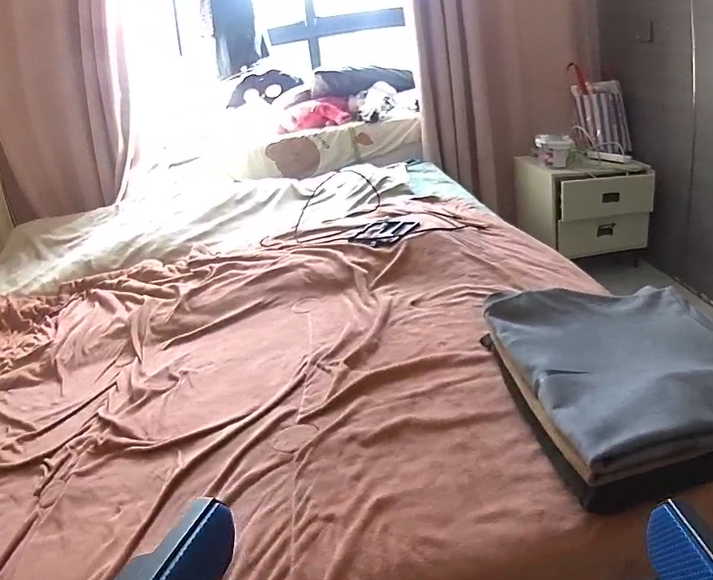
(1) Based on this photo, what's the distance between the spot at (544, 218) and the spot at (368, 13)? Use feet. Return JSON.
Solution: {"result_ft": 4.8}
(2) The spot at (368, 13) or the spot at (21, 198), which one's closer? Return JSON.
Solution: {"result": "spot at (21, 198)"}
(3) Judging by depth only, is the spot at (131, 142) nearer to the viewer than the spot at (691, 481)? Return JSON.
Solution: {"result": false}
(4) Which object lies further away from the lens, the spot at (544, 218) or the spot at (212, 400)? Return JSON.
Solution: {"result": "spot at (544, 218)"}
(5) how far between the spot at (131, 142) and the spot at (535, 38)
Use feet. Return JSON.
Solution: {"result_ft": 5.2}
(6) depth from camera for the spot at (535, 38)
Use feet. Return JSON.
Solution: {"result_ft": 5.9}
